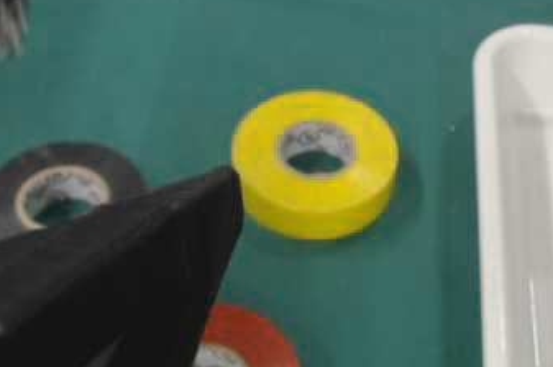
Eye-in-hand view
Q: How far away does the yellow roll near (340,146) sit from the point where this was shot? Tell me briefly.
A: Relative to the camera, the yellow roll near (340,146) sits at a depth of 47.5 cm.
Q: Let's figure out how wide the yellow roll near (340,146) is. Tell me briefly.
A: The width across the yellow roll near (340,146) works out to 6.9 cm.
